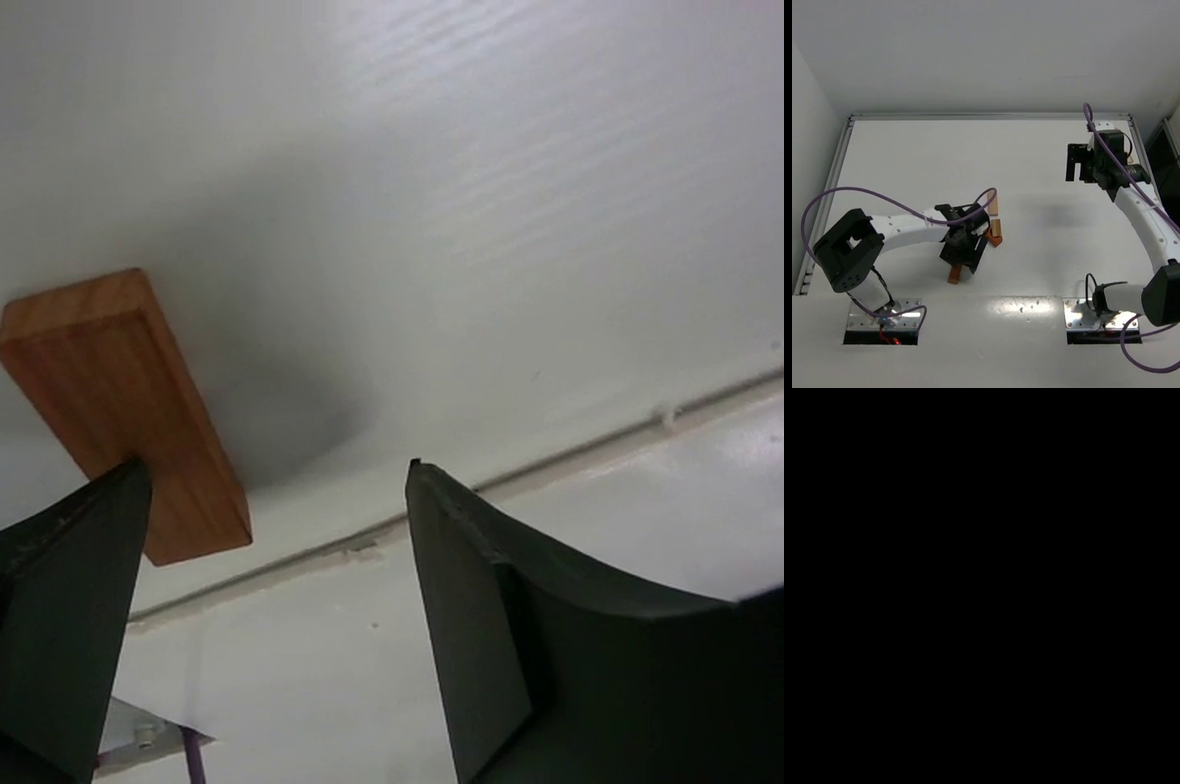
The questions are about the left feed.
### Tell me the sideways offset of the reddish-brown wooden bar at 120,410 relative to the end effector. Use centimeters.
left by 3.1 centimeters

